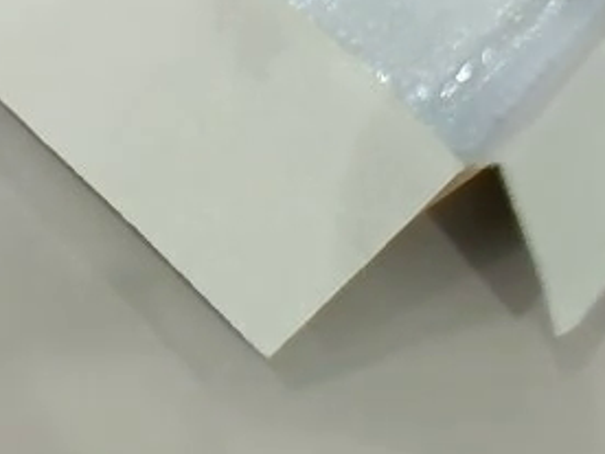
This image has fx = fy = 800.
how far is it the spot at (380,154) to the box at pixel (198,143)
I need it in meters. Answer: 0.084 m
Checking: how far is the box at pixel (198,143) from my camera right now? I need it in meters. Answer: 0.366 m
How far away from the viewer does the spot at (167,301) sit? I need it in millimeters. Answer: 402 mm
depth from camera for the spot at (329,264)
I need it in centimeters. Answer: 36.1 cm
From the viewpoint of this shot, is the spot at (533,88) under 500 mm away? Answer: Yep
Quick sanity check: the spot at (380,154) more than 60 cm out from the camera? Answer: Nope
